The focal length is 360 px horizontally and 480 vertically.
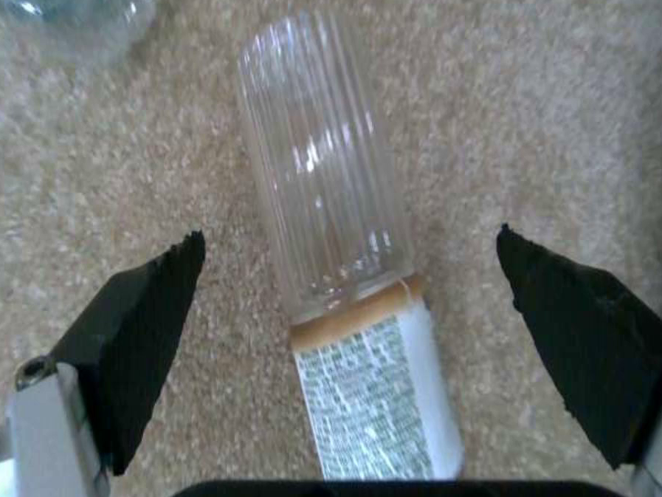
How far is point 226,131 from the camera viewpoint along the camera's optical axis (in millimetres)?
161

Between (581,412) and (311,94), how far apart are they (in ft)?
0.340

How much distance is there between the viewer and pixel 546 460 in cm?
18.2

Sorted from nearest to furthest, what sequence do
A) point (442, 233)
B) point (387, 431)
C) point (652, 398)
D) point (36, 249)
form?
point (652, 398)
point (387, 431)
point (36, 249)
point (442, 233)

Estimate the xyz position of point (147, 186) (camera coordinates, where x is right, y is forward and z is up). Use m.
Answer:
(-0.078, 0.153, 0.020)

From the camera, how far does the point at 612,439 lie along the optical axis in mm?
80

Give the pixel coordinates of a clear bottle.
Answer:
[331,202]

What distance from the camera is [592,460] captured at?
0.611 feet

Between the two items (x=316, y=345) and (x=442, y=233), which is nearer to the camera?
(x=316, y=345)

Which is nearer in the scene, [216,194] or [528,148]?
[216,194]

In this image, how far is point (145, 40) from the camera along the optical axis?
155 millimetres

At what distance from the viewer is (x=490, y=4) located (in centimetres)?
19.6

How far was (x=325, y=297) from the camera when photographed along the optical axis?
0.416ft

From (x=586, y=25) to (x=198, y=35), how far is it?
21.3cm

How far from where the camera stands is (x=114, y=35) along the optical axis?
5.87 inches

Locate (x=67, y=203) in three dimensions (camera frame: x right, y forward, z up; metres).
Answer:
(-0.110, 0.148, 0.014)

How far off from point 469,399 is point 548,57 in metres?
0.148

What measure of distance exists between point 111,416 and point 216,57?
12.8cm
